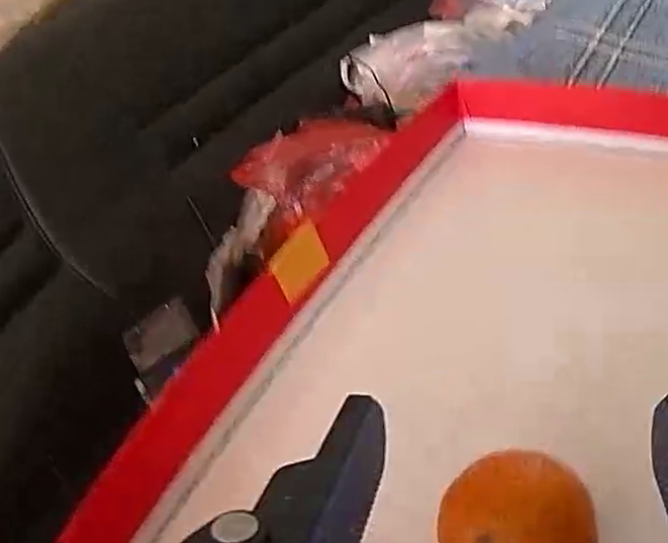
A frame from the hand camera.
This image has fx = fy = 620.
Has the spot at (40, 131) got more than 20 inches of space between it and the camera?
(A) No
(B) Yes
B
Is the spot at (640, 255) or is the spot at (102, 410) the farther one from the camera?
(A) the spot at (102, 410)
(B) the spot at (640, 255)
A
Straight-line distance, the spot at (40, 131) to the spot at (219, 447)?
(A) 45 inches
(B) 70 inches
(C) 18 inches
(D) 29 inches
D
